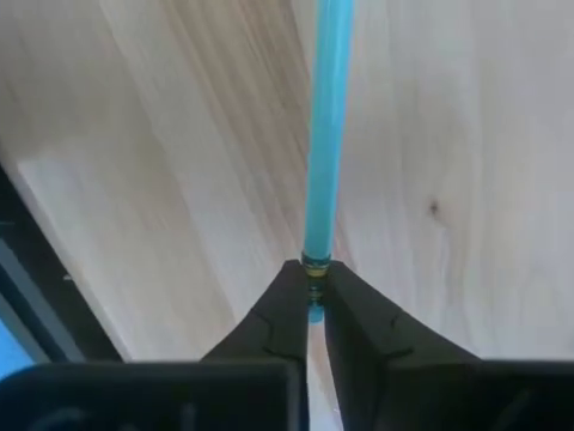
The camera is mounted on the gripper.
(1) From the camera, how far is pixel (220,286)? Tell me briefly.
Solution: Maybe 5.2 inches.
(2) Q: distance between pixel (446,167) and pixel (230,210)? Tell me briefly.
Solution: 2.7 inches or so.
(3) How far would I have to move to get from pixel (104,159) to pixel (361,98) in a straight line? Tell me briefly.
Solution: Close to 3.0 inches.
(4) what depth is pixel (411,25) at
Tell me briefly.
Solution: Estimated at 4.0 inches.
